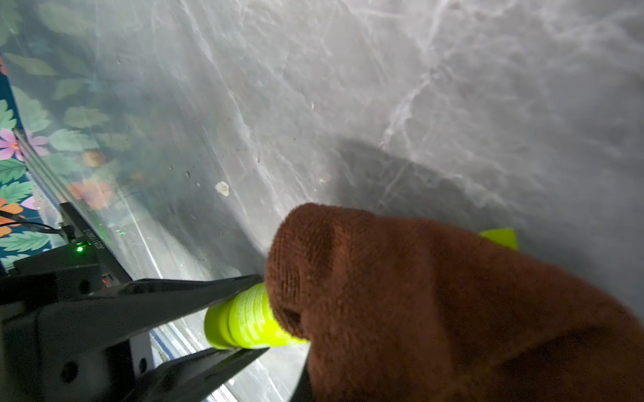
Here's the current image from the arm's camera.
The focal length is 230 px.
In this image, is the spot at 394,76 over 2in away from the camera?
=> yep
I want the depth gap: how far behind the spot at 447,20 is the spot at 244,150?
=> 2.2in
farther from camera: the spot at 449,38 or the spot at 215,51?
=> the spot at 215,51
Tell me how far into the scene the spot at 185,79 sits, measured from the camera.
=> 4.8in
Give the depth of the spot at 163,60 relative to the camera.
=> 5.0in
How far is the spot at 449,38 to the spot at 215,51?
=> 3.9in
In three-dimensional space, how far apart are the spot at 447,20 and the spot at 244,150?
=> 3.8in
